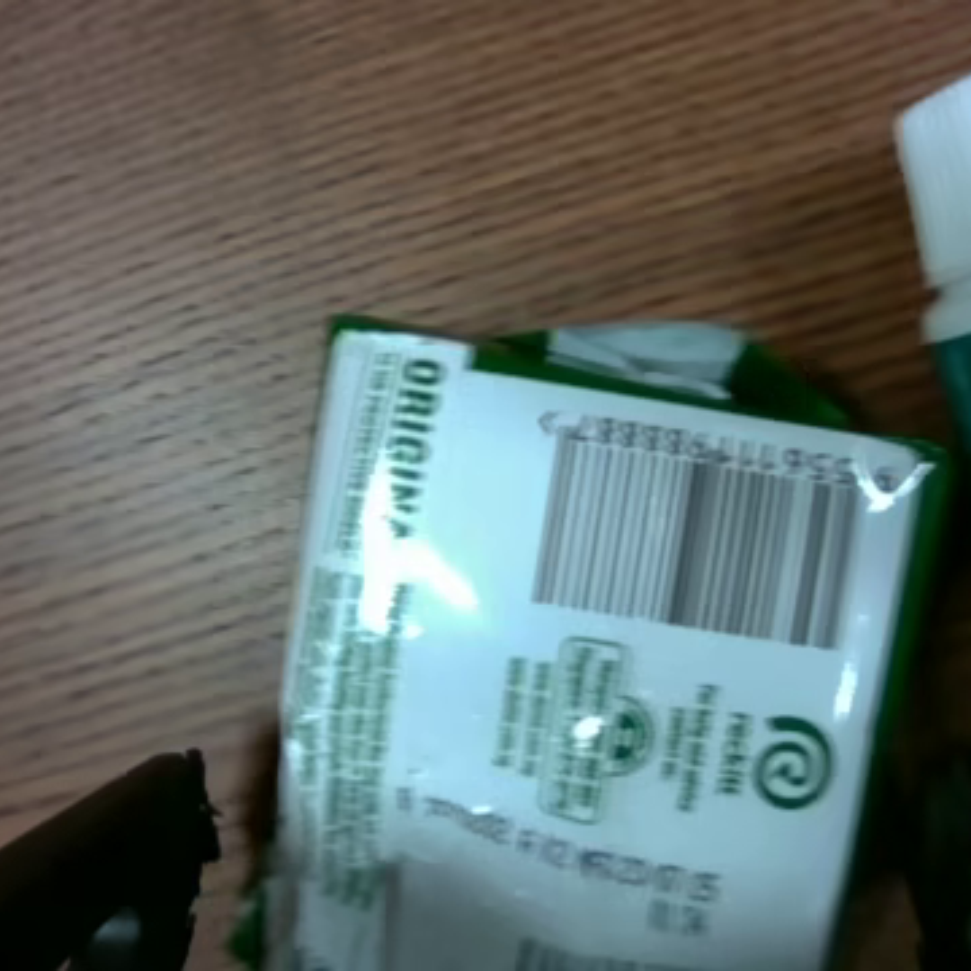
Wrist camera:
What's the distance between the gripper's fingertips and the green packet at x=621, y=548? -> roughly 1.4 in
